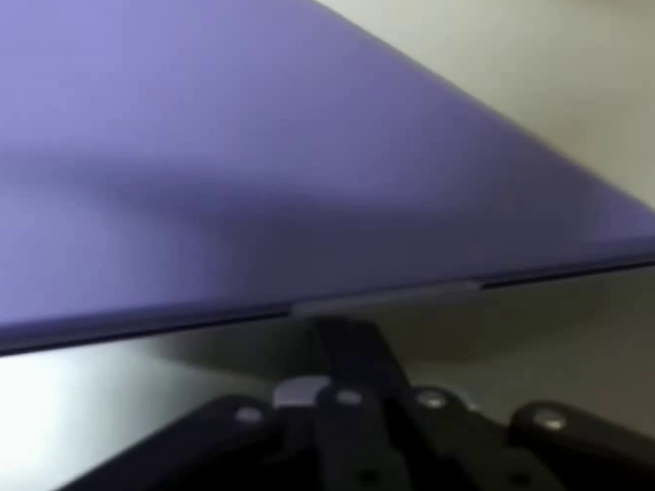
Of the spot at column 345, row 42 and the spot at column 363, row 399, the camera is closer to the spot at column 363, row 399.
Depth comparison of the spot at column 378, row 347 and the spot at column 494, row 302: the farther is the spot at column 494, row 302.
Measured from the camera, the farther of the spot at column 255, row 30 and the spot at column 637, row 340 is the spot at column 637, row 340.
